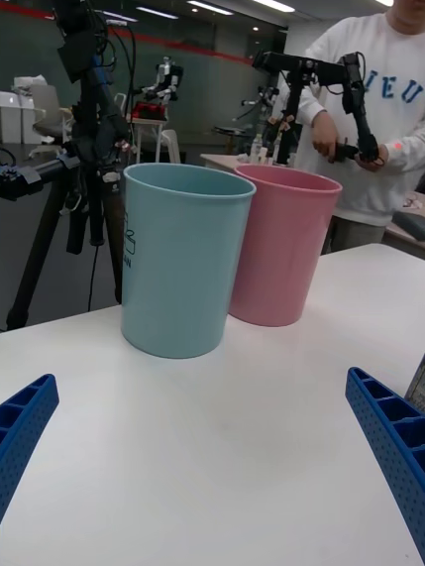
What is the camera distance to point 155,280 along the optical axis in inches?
16.74

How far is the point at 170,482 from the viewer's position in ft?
1.090

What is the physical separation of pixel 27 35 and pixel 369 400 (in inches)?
200.50

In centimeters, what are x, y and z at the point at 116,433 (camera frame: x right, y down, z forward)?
(-9.0, 14.1, 36.5)

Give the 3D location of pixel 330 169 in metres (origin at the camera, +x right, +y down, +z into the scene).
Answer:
(0.360, -0.346, 1.185)

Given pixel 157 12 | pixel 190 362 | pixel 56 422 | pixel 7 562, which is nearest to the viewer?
pixel 7 562

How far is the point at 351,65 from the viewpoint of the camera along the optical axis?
2.989ft

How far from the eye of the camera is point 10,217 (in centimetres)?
277.9

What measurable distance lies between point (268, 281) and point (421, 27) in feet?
3.122

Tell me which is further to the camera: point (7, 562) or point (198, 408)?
point (198, 408)

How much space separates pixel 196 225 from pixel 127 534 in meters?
0.266

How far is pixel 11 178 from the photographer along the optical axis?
0.500m

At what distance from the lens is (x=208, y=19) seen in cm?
485.1

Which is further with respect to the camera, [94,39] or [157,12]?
[157,12]

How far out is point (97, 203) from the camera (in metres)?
0.621

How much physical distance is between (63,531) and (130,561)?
0.053m

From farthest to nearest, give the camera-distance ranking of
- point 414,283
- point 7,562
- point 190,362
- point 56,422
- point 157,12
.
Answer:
point 157,12, point 414,283, point 190,362, point 56,422, point 7,562

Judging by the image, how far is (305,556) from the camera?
0.993 ft

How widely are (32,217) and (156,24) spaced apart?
128.38 inches

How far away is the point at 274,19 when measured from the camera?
4.994m

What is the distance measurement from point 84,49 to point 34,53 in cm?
447.2

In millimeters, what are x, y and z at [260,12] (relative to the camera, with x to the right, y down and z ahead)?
(612, -3481, 4886)

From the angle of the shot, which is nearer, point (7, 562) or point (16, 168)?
point (7, 562)
